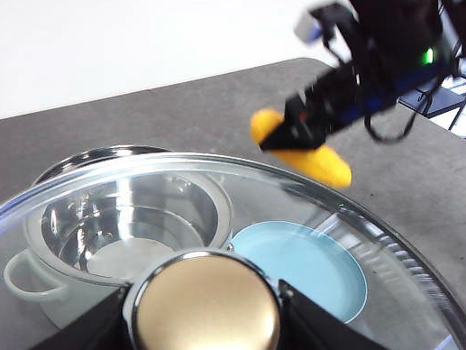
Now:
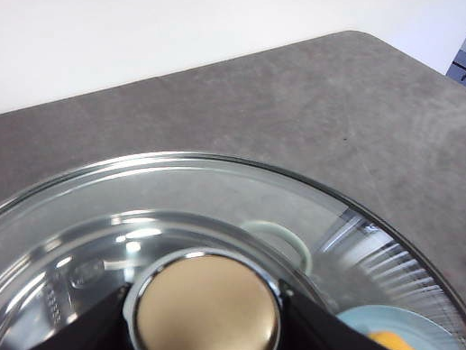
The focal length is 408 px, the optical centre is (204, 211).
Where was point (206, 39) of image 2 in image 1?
[185, 62]
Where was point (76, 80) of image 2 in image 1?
[88, 90]
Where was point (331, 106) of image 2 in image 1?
[277, 109]
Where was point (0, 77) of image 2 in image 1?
[35, 85]
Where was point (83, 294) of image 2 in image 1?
[95, 153]
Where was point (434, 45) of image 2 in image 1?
hidden
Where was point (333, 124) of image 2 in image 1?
hidden
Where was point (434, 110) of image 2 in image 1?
hidden
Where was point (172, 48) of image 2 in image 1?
[159, 68]
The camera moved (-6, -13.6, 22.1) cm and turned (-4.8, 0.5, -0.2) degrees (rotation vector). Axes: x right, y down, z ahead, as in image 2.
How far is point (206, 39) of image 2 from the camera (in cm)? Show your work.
Match in image 1: (185, 62)
Lens distortion: small
Without the rotation = (185, 62) rotated by (4.8, -0.5, 0.2) degrees = (181, 22)
Shift in x = 181 - 206 = -25 px
Pixels from centre = 181 - 204 = -23 px
Depth = (focal length * move right - pixels from centre * move ahead) / shift = (408 * (-6) - (-23) * 22.1) / (-25) = (-2448 - (-508.3)) / (-25) = -1939.7 / (-25) = 77.6 cm
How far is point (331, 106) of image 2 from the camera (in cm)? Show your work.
Match in image 1: (277, 109)
Lens distortion: small
Without the rotation = (277, 109) rotated by (4.8, -0.5, 0.2) degrees = (276, 72)
Shift in x = 276 - 331 = -55 px
Pixels from centre = 276 - 204 = 72 px
Depth = (focal length * move right - pixels from centre * move ahead) / shift = (408 * (-6) - 72 * 22.1) / (-55) = (-2448 - 1591.2) / (-55) = -4039.2 / (-55) = 73.4 cm
